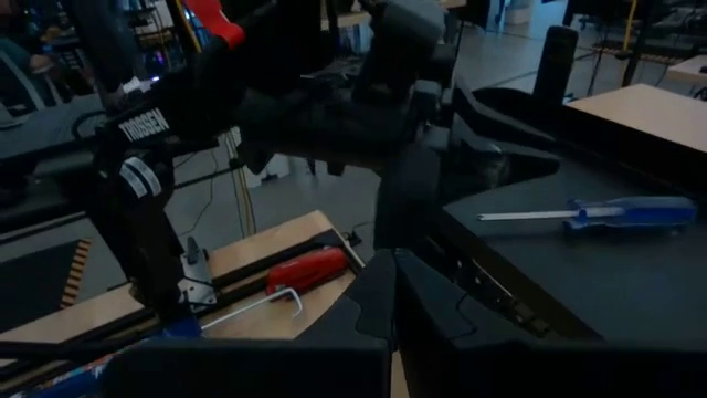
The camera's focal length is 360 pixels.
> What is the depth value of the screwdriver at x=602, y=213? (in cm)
Roughly 27.6 cm.
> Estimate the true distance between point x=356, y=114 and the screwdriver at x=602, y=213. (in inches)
Roughly 8.3 in.
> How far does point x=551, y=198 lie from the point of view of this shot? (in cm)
Roughly 32.0 cm.
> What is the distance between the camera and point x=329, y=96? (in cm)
Roughly 22.3 cm.
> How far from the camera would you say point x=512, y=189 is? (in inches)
Roughly 12.9 in.
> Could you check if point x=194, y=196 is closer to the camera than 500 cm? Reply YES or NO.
YES.
